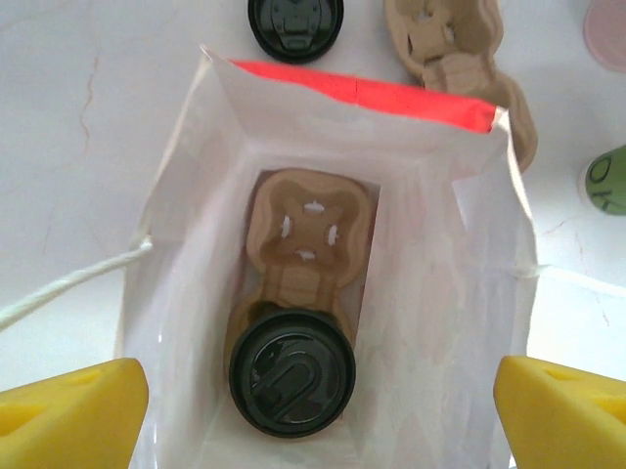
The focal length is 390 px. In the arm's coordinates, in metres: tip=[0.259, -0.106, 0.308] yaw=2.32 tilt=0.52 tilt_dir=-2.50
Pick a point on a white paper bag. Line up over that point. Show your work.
White paper bag: pixel (196, 243)
Where the gripper would land: (302, 292)
Gap right in the image ≈ -0.058 m
Gap up in the image ≈ 0.039 m
Image right, in the arm's axes = (cos(yaw), sin(yaw)) = (cos(2.32), sin(2.32)) = (-0.681, 0.732)
Image up, in the arm's axes = (-sin(yaw), cos(yaw)) = (-0.732, -0.681)
Move = gap right × image right + gap up × image up = -0.058 × (-0.681, 0.732) + 0.039 × (-0.732, -0.681) = (0.011, -0.069) m
Goal = tip + move = (0.259, -0.106) + (0.011, -0.069) = (0.270, -0.175) m
Length of the move = √(0.011² + (-0.069)²) = 0.070 m
Lined up already (within 0.02 m)? 0.070 ≥ 0.02, so no
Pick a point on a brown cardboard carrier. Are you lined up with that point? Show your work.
Brown cardboard carrier: pixel (312, 220)
Where the gripper would land: (302, 292)
Gap right in the image ≈ 0.011 m
Gap up in the image ≈ 0.069 m
Image right, in the arm's axes = (cos(yaw), sin(yaw)) = (cos(2.32), sin(2.32)) = (-0.681, 0.732)
Image up, in the arm's axes = (-sin(yaw), cos(yaw)) = (-0.732, -0.681)
Move = gap right × image right + gap up × image up = 0.011 × (-0.681, 0.732) + 0.069 × (-0.732, -0.681) = (-0.058, -0.039) m
Goal = tip + move = (0.259, -0.106) + (-0.058, -0.039) = (0.201, -0.145) m
Length of the move = √((-0.058)² + (-0.039)²) = 0.070 m
Lined up (within 0.02 m)? 0.070 ≥ 0.02, so no
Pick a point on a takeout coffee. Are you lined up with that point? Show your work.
Takeout coffee: pixel (292, 371)
Where the gripper would land: (302, 292)
Gap right in the image ≈ -0.008 m
Gap up in the image ≈ -0.044 m
Image right, in the arm's axes = (cos(yaw), sin(yaw)) = (cos(2.32), sin(2.32)) = (-0.681, 0.732)
Image up, in the arm's axes = (-sin(yaw), cos(yaw)) = (-0.732, -0.681)
Move = gap right × image right + gap up × image up = -0.008 × (-0.681, 0.732) + (-0.044) × (-0.732, -0.681) = (0.038, 0.024) m
Goal = tip + move = (0.259, -0.106) + (0.038, 0.024) = (0.297, -0.082) m
Length of the move = √(0.038² + 0.024²) = 0.045 m
Lined up (within 0.02 m)? 0.045 ≥ 0.02, so no
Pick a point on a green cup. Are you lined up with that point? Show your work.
Green cup: pixel (611, 181)
Where the gripper would land: (302, 292)
Gap right in the image ≈ 0.286 m
Gap up in the image ≈ 0.099 m
Image right, in the arm's axes = (cos(yaw), sin(yaw)) = (cos(2.32), sin(2.32)) = (-0.681, 0.732)
Image up, in the arm's axes = (-sin(yaw), cos(yaw)) = (-0.732, -0.681)
Move = gap right × image right + gap up × image up = 0.286 × (-0.681, 0.732) + 0.099 × (-0.732, -0.681) = (-0.267, 0.142) m
Goal = tip + move = (0.259, -0.106) + (-0.267, 0.142) = (-0.008, 0.036) m
Length of the move = √((-0.267)² + 0.142²) = 0.302 m
Lined up (within 0.02 m)? 0.302 ≥ 0.02, so no
